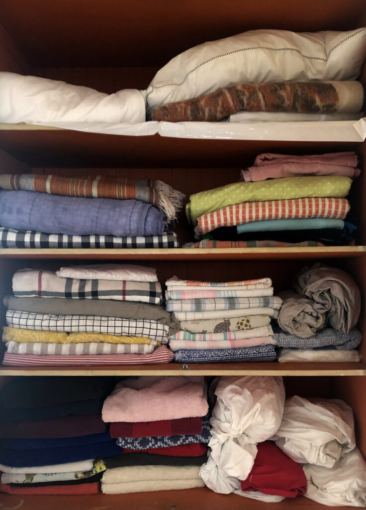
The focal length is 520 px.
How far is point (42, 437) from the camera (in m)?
1.24
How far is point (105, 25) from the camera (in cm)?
125.9
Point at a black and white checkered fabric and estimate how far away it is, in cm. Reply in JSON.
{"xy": [88, 324], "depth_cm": 123.1}
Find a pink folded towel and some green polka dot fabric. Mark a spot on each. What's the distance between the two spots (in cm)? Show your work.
Pink folded towel: at (301, 166), depth: about 122.1 cm
Green polka dot fabric: at (267, 192), depth: about 120.5 cm
Gap across the image: about 10.4 cm
Depth gap = 122.1 - 120.5 = 1.6 cm
Straight-line distance = sqrt(gap across the image^2 + depth gap^2) = sqrt(10.4^2 + 1.6^2) = 10.5 cm
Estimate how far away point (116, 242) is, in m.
1.21
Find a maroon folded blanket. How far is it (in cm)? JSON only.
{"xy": [156, 428], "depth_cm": 125.1}
